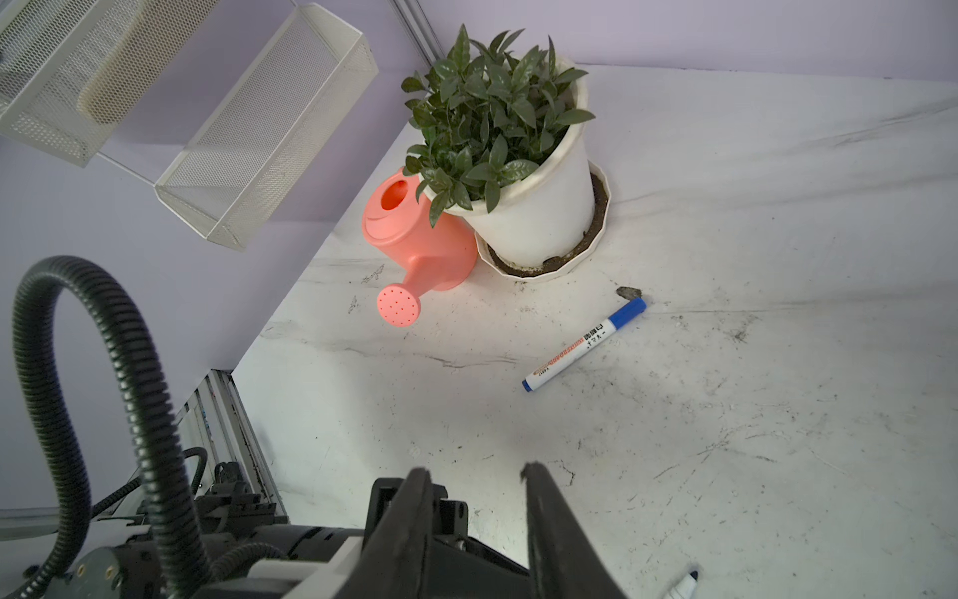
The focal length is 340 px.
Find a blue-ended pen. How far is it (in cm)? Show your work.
Position in the image: (633, 308)
Edges: (524, 388), (643, 301)
Apparent size = √((643 - 524)² + (388 - 301)²) = 147 px
Physical size ≈ 13.5 cm
Distance = focal length · physical size / apparent size = 340 · 13.5 / 147 = 31.2 cm
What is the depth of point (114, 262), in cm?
48.3
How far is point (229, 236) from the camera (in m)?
0.441
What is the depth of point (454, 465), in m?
0.351
